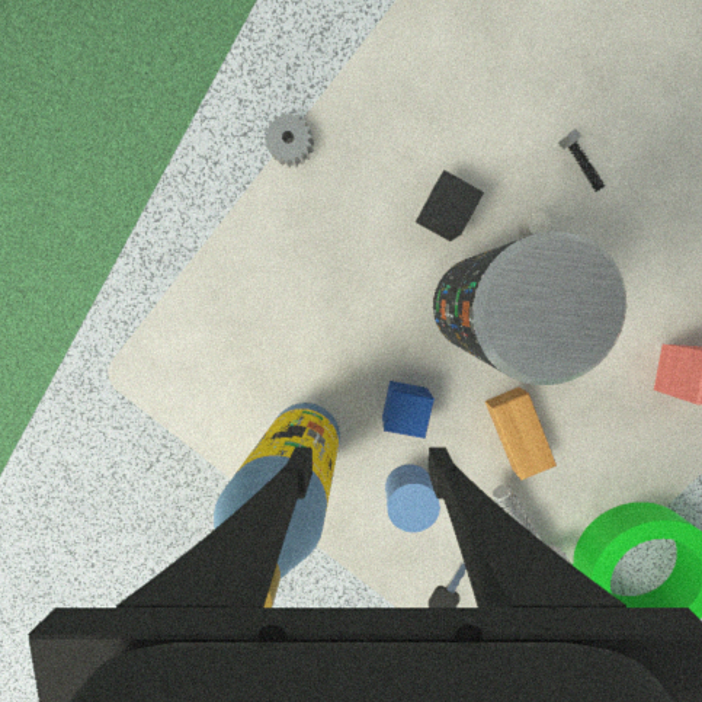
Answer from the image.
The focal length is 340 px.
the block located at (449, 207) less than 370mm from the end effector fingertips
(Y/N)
Y.

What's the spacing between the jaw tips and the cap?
206mm.

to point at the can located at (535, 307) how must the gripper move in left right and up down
Right by 77mm, up by 64mm.

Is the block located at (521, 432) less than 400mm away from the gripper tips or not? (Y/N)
Y.

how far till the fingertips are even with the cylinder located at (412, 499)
104mm.

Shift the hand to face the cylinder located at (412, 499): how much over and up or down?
Right by 32mm, down by 86mm.

